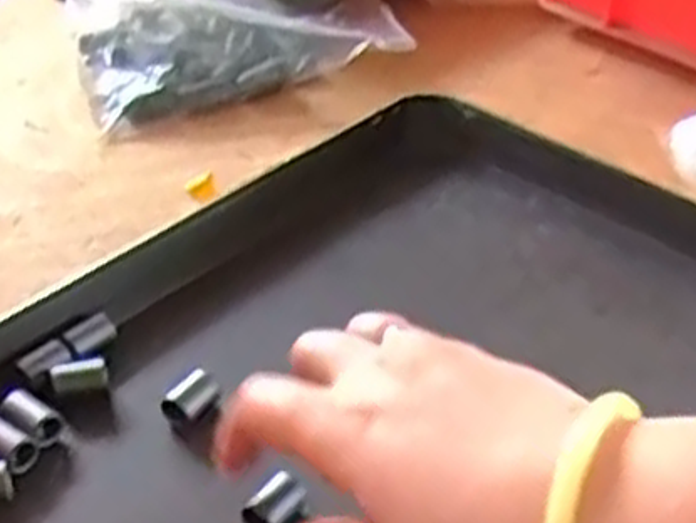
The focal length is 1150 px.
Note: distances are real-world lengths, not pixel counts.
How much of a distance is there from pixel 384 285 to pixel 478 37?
25.1 centimetres

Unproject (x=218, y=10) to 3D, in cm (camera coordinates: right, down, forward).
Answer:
(-7.4, -14.5, 66.6)

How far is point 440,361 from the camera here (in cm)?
33.8

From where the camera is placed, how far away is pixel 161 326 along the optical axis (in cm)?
48.0

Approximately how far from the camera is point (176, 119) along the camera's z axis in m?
0.603

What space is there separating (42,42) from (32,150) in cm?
11.9

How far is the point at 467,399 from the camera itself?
1.046 feet

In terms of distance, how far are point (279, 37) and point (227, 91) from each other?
6.8 cm

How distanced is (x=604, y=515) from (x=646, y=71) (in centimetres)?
44.5

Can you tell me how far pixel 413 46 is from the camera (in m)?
0.657

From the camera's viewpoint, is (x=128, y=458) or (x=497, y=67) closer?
(x=128, y=458)

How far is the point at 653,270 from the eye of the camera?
1.717ft

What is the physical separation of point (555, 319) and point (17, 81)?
0.338 metres

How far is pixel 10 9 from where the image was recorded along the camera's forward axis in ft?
2.360

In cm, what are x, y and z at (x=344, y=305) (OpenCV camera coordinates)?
(-0.1, 1.9, 50.2)

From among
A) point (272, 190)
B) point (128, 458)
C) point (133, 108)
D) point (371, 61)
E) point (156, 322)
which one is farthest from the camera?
point (371, 61)

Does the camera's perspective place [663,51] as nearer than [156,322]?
No

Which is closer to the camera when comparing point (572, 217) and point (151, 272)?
point (151, 272)

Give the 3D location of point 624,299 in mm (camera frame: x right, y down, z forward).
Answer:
(122, 17, 501)

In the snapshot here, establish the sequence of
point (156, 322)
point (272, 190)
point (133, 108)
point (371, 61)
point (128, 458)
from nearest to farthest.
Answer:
point (128, 458)
point (156, 322)
point (272, 190)
point (133, 108)
point (371, 61)

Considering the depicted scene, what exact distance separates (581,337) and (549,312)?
0.85 inches

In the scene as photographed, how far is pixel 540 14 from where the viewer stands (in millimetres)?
721

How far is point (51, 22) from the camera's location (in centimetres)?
70.0
